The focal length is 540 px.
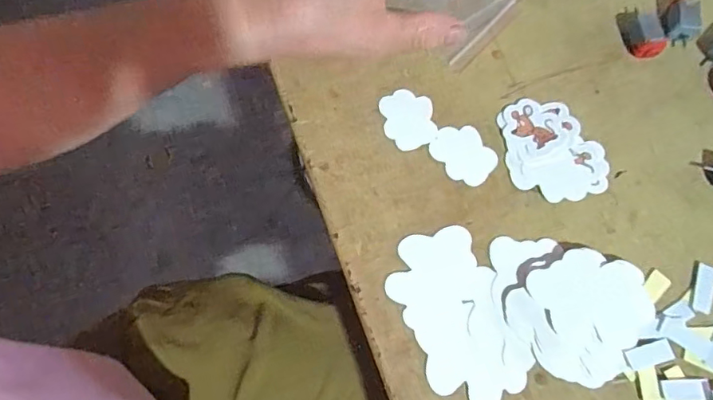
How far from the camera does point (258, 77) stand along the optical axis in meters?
1.190

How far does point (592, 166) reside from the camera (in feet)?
1.101

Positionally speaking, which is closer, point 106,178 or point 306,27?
point 306,27

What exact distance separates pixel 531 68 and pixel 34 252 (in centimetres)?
102.5

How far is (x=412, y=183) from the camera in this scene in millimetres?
333

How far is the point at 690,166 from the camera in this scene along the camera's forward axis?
33.9 centimetres

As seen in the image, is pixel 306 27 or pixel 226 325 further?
pixel 226 325

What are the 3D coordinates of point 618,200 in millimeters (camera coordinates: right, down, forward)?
(162, 0, 331)

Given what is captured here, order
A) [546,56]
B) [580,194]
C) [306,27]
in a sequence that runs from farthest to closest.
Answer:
[546,56] → [580,194] → [306,27]

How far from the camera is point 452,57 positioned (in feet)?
1.184

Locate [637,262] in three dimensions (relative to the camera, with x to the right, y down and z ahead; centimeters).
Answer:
(16.7, 3.7, 31.7)

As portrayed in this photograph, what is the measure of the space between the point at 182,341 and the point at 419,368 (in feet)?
0.663

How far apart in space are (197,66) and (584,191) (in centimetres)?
24.3

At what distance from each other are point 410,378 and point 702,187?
0.715 feet

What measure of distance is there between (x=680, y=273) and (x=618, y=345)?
62mm

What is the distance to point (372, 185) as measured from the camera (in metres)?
0.332

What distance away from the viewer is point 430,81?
1.167 ft

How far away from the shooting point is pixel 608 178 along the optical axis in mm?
334

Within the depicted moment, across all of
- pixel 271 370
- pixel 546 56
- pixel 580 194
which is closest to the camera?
pixel 580 194

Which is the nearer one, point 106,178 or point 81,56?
point 81,56

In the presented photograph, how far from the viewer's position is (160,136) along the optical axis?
3.899ft

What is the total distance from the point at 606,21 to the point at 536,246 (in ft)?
0.579

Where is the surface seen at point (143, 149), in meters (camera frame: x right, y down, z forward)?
(-0.467, -0.111, 1.172)
